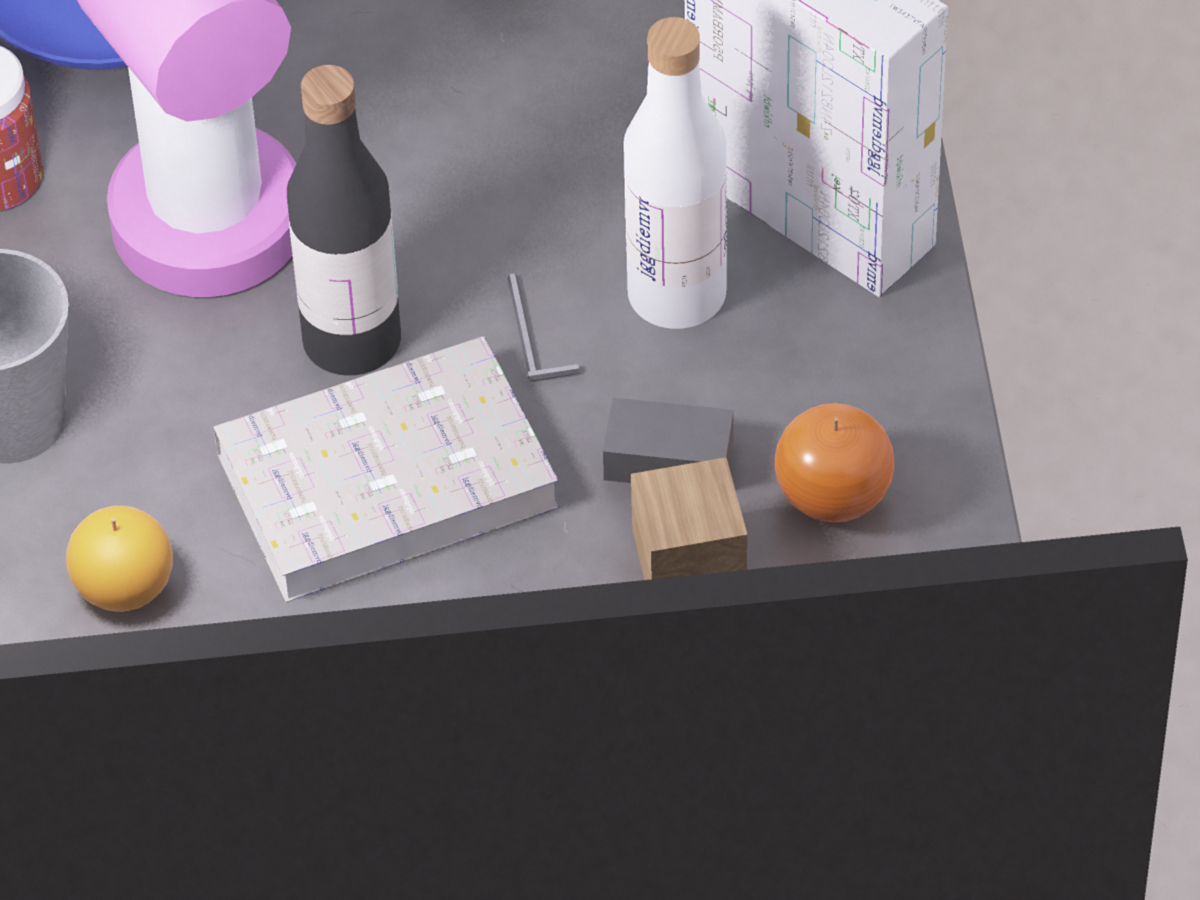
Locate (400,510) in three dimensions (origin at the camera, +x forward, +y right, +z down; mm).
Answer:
(2909, -116, 35)

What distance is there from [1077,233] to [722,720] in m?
1.683

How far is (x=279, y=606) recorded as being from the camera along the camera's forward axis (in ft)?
9.526

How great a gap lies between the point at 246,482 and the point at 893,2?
0.469 m

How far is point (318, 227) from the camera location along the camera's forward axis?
9.500ft

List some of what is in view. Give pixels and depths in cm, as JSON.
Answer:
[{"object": "bottle", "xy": [675, 188], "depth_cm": 291.6}]

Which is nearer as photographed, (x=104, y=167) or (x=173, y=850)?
(x=173, y=850)

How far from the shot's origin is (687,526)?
2.862m

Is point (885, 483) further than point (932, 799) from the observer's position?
Yes

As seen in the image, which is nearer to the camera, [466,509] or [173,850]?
[173,850]

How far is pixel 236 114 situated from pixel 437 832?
0.606 m

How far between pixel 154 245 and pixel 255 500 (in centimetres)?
20.0

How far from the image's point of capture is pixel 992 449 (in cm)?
296.2

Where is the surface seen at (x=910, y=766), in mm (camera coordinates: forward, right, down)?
(2520, 157, 160)

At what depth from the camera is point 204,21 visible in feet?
9.378

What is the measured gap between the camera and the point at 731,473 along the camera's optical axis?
295.5 cm

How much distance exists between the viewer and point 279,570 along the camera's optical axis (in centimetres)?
290.1

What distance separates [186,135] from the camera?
2956 millimetres
